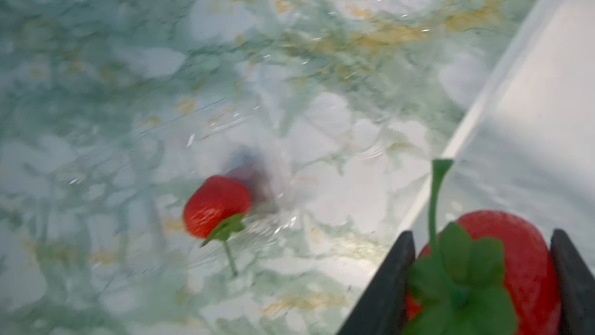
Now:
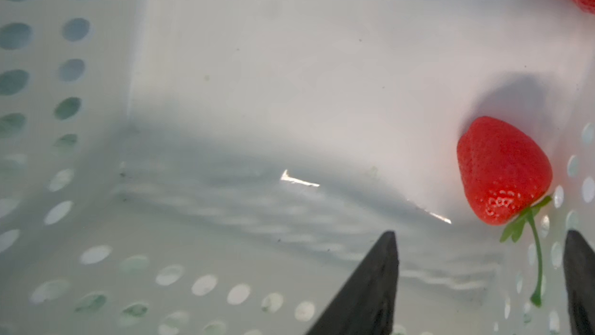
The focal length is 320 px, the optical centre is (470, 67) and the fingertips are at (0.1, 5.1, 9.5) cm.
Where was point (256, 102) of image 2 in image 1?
[563, 138]
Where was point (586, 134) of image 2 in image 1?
out of view
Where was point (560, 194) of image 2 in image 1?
out of view
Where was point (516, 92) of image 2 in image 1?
out of view
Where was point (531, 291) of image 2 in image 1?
out of view
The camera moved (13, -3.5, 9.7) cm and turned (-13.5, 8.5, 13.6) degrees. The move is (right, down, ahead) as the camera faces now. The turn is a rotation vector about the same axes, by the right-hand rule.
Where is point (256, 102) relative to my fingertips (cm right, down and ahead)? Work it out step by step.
In image 1: (563, 138)
Lens distortion: small
Without the rotation = (563, 138) rotated by (13.5, -8.5, -13.6) degrees = (517, 44)
Disparity in x = 517 - 256 = 261 px
Pixels from centre = 517 - 470 = 47 px
Depth = (focal length * move right - pixels from centre * move ahead) / disparity = (320 * 13 - 47 * 9.7) / 261 = (4160 - 455.9) / 261 = 3704.1 / 261 = 14.2 cm
Right of the camera = (x - centre x) * depth / focal length = (256 - 470) * 14.2 / 320 = -9.5 cm
Down from the camera = (y - centre y) * depth / focal length = (102 - 67) * 14.2 / 320 = 1.6 cm
Offset = (right, down, depth) - fingertips = (-9.5, 1.6, 14.2) - (0.1, 5.1, 9.5) = (-9.6, -3.5, 4.7) cm
Is that point where the fingertips would close? no
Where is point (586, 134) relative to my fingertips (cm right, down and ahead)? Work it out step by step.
In image 1: out of view, so can't triangulate
Depth ≈ 13.6 cm
Right of the camera ≈ 4.9 cm
Down from the camera ≈ 2.6 cm
Offset = (right, down, depth) - fingertips = (4.9, 2.6, 13.6) - (0.1, 5.1, 9.5) = (4.8, -2.5, 4.1) cm
Is that point where the fingertips would close? no
